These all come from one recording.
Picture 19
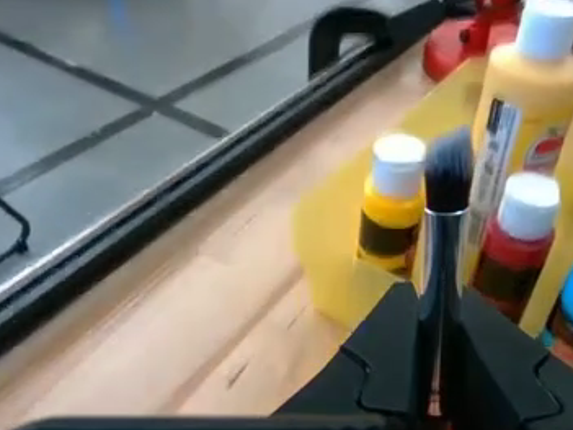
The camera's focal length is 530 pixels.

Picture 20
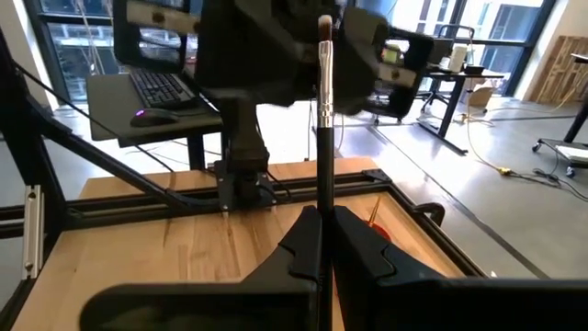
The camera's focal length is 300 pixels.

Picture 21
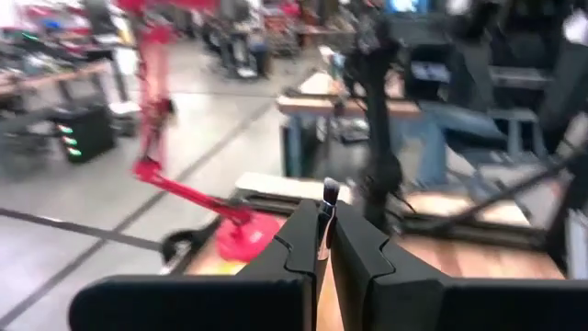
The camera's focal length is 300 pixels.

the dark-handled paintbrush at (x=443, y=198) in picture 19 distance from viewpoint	8 centimeters
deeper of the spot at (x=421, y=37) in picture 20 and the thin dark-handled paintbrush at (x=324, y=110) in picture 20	the spot at (x=421, y=37) in picture 20
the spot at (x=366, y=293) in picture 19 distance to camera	26 centimeters
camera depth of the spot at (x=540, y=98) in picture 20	494 centimeters
